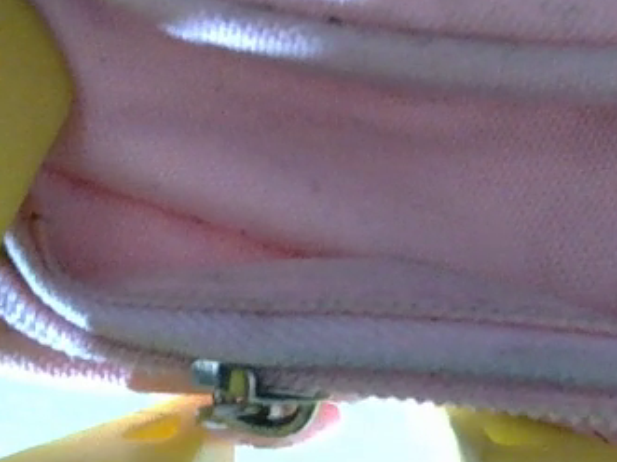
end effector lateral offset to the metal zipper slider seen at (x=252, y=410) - Left 1.0 cm
